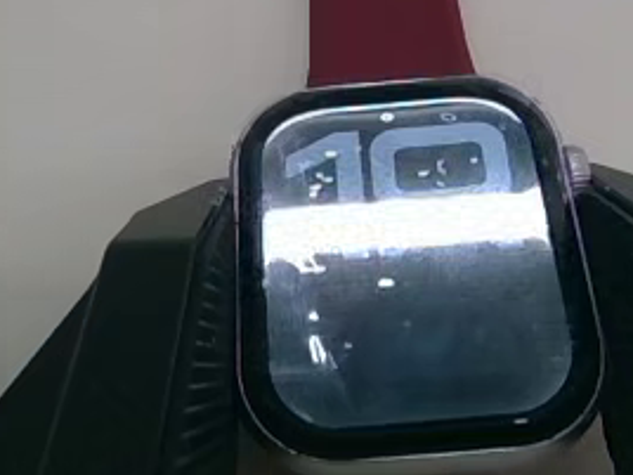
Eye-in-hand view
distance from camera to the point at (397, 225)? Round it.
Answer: Close to 9 centimetres.
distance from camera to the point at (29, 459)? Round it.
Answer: Close to 6 centimetres.
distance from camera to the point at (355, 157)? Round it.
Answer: Close to 9 centimetres.
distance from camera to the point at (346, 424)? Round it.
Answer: Close to 8 centimetres.
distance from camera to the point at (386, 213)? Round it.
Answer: Close to 9 centimetres.
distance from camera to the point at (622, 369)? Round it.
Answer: Close to 9 centimetres.
